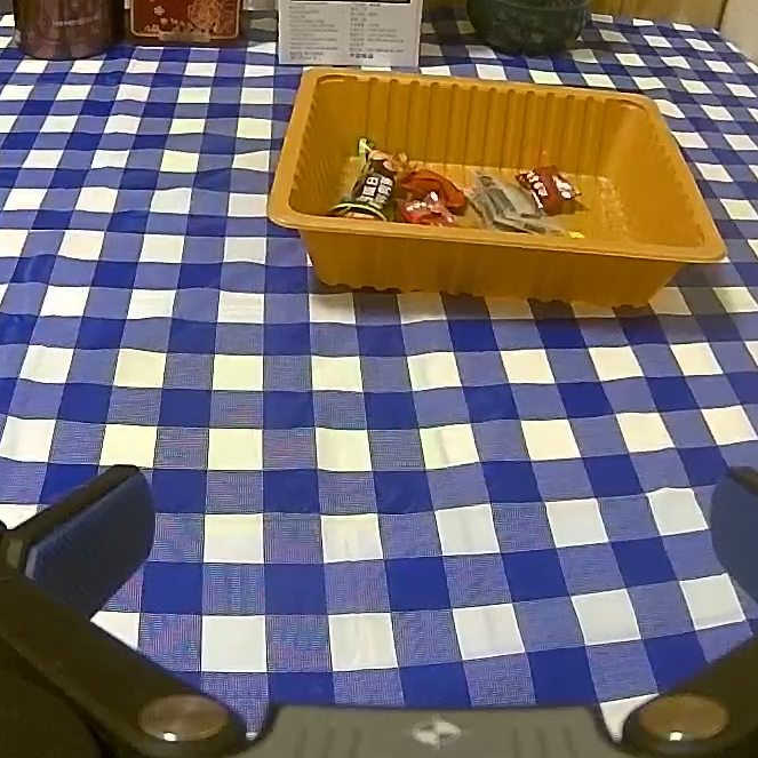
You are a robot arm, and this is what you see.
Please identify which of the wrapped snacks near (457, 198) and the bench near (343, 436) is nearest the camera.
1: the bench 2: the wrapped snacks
1
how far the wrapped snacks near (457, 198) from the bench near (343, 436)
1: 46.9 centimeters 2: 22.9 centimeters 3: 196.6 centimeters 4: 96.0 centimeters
2
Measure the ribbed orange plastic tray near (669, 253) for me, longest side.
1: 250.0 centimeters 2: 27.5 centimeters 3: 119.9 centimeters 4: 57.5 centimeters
2
